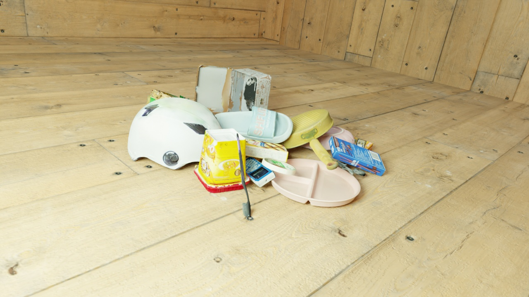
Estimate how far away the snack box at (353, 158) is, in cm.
107.0
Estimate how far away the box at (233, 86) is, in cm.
135.2
